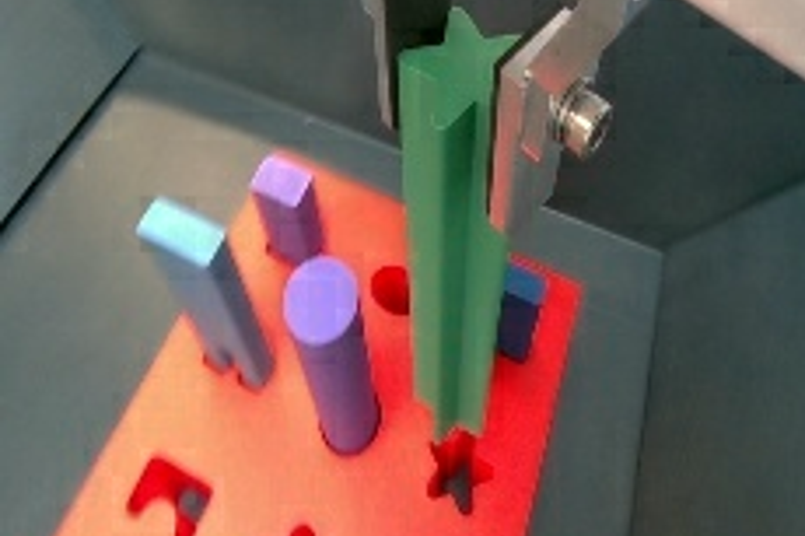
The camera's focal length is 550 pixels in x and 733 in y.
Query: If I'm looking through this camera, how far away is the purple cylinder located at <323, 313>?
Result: 0.230 metres
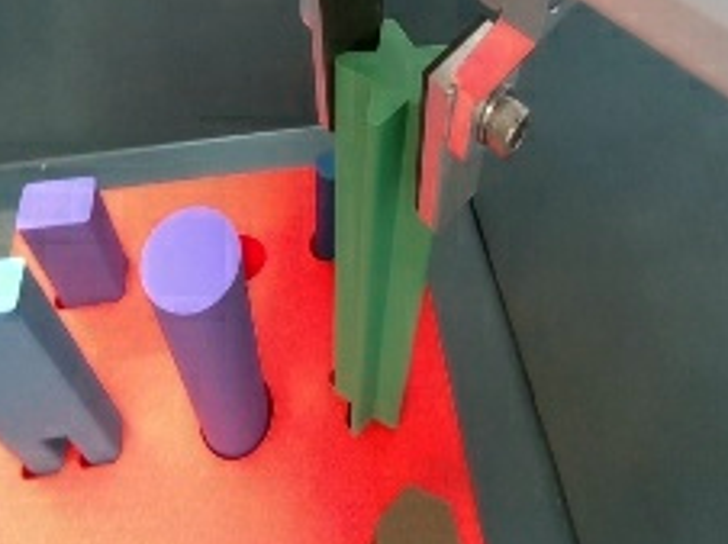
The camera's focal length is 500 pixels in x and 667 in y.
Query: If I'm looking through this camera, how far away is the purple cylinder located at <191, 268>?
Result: 0.164 metres
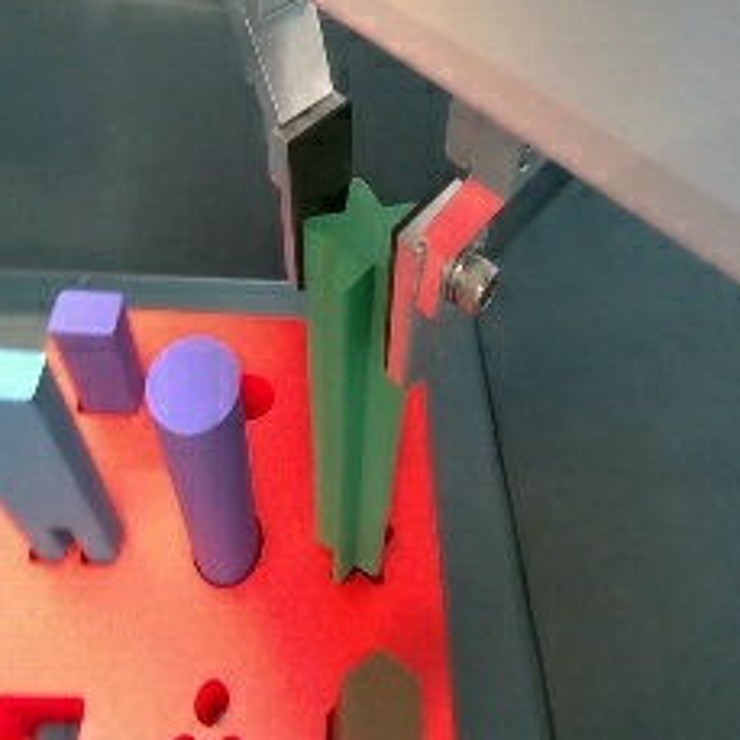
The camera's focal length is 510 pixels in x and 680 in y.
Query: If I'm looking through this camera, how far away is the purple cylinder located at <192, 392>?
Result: 0.173 metres
